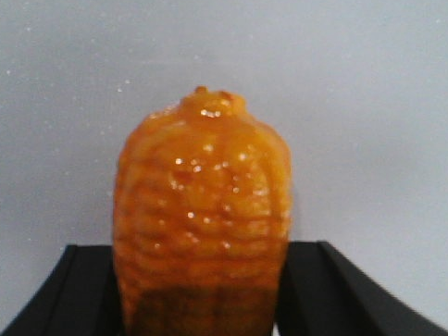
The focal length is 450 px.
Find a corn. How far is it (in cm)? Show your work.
Position in the image: (203, 203)
Endpoints: (114, 237), (287, 237)
Size in pixels = 287 − 114 = 173 px
Real size ≈ 3.7 cm
Depth = focal length × real size ÷ size in pixels = 450 × 3.7 ÷ 173 = 9.6 cm
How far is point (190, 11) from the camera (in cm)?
13.1
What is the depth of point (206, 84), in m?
0.134
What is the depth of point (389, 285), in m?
0.142
